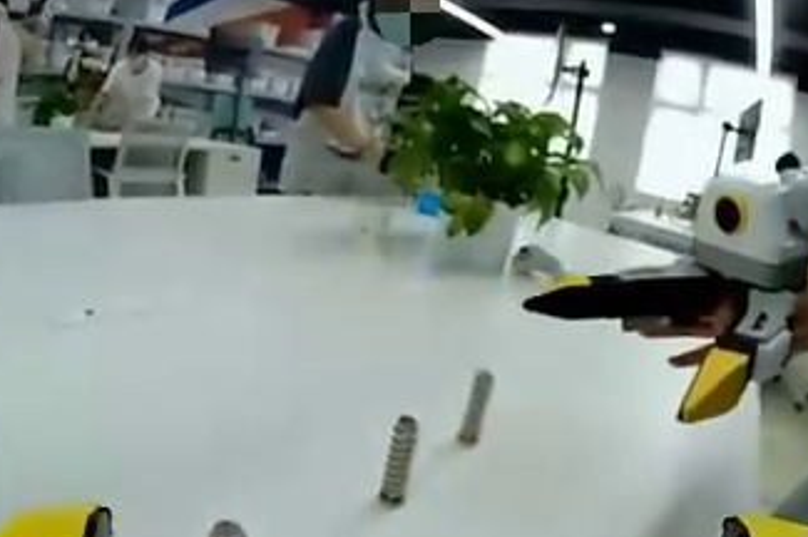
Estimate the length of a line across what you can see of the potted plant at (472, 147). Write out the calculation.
Actual span ~ 29.3 cm
Edges: (424, 93), (532, 216)
Span in the image = sqrt((532 - 424)**2 + (216 - 93)**2) = 164 px
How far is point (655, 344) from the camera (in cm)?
68.9
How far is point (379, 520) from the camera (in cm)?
27.6
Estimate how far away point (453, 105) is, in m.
0.88
